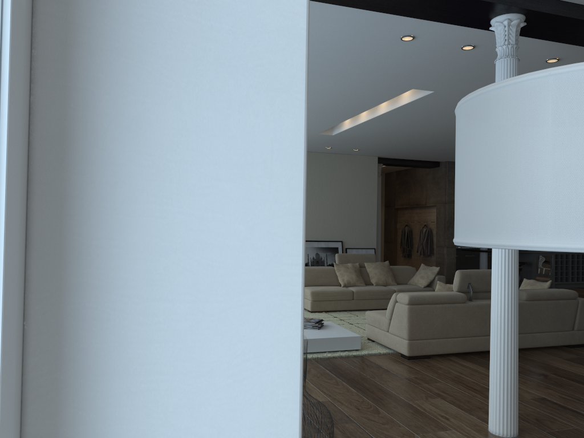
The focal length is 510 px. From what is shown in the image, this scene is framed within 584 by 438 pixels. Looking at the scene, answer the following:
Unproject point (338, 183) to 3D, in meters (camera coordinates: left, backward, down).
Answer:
(-0.99, -10.77, -0.76)

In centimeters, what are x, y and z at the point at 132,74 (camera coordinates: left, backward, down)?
(19, -59, -17)

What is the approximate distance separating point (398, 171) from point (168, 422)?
13.5m

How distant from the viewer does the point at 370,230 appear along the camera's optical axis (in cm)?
1100

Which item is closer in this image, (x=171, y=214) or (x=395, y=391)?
(x=171, y=214)

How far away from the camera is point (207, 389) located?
62cm

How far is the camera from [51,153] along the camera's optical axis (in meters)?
0.56

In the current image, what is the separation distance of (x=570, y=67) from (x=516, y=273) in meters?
2.76

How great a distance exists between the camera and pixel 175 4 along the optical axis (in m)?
0.61

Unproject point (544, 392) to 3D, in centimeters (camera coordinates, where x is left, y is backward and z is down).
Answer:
(-221, -443, 151)

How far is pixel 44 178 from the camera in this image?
562mm

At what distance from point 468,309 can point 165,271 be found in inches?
218

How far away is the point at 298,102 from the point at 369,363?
16.2ft

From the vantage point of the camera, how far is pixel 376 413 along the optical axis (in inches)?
151

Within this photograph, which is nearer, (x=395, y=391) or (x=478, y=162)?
(x=478, y=162)

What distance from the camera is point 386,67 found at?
4979mm

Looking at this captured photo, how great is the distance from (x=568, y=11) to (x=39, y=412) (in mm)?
4033

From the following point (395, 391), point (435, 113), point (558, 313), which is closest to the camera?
point (395, 391)

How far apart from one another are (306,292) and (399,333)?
2976 millimetres

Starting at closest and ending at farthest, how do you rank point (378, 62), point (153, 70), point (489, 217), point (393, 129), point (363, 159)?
1. point (153, 70)
2. point (489, 217)
3. point (378, 62)
4. point (393, 129)
5. point (363, 159)

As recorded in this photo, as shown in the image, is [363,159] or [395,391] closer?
[395,391]

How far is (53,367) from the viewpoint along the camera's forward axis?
0.56 m

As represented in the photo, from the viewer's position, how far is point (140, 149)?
59 centimetres
